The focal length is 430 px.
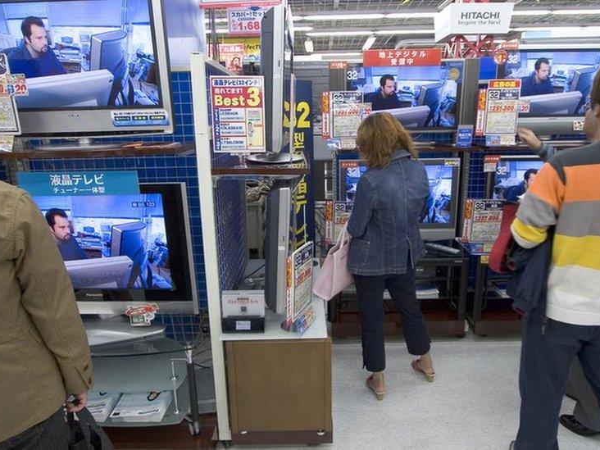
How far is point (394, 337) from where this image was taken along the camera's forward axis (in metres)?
3.05

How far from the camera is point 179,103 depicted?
196cm

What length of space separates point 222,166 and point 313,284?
2.48ft

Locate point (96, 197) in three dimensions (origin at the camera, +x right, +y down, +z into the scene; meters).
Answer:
(-0.81, -0.11, 1.72)

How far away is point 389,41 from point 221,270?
43.4 feet

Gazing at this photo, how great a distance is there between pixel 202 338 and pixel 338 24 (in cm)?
998

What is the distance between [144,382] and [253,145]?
48.5 inches

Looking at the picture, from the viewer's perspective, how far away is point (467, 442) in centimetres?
207

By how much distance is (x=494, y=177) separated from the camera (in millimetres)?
2894

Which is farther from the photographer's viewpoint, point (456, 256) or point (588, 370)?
point (456, 256)

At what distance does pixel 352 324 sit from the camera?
119 inches

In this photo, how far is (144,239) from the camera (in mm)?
1793

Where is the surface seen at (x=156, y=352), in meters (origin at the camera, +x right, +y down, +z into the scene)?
(-0.65, 0.57, 1.96)

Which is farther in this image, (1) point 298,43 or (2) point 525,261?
(1) point 298,43

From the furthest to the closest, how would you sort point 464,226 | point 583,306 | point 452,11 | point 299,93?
point 452,11 > point 299,93 > point 464,226 > point 583,306

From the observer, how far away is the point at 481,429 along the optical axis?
214 centimetres

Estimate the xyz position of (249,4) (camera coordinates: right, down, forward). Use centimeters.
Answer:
(-38, -165, 324)

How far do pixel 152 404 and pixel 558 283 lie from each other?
174cm

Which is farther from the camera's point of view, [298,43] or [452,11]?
[298,43]

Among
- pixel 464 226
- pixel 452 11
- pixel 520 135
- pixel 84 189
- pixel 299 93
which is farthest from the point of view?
pixel 452 11

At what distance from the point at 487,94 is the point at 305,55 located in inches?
446

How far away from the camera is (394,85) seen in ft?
8.98

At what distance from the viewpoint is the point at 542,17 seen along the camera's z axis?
10.2 meters
